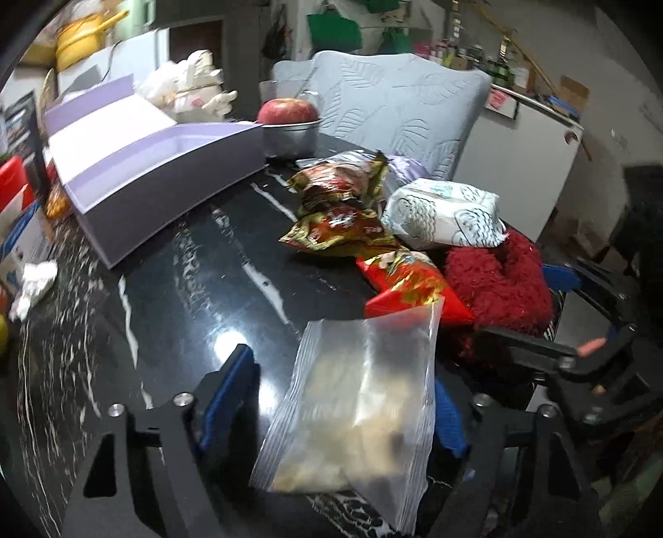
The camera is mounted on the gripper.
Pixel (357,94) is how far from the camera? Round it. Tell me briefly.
Measured from the camera, pixel (357,94) is 47 centimeters away.
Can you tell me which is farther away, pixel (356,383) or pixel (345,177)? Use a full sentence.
Between pixel (356,383) and pixel (345,177), the object deeper in the scene is pixel (345,177).
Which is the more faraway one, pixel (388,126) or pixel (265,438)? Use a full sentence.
Checking pixel (388,126) against pixel (265,438), the farther from the camera turns out to be pixel (388,126).
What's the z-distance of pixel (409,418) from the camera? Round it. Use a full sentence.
The distance from the camera to pixel (409,418) comes out to 8 centimeters.
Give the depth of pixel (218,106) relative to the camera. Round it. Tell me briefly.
The distance between the lens and pixel (218,106) is 35 centimeters.
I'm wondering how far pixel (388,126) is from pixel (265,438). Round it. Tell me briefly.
The 3D distance between pixel (265,438) and pixel (388,126) comes to 54 centimeters.
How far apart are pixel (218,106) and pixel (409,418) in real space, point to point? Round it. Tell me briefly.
Going straight from pixel (218,106) to pixel (409,418) covers 51 centimeters.
